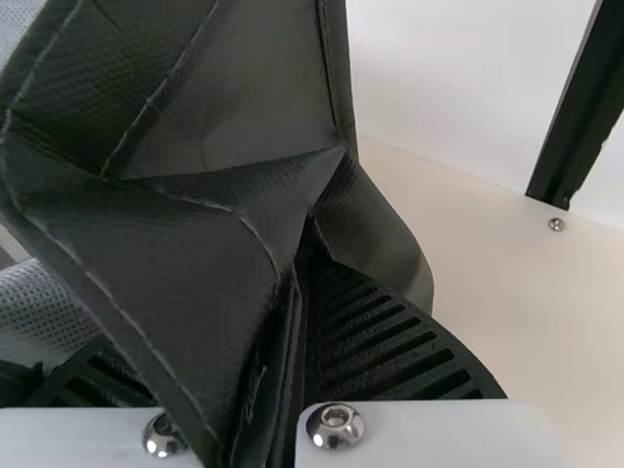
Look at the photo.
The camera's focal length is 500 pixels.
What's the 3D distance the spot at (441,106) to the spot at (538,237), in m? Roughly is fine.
about 0.15m
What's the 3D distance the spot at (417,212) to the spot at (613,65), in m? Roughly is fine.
about 0.20m
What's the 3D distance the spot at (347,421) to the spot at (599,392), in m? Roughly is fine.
about 0.38m
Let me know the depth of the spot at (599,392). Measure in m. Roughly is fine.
about 0.37m
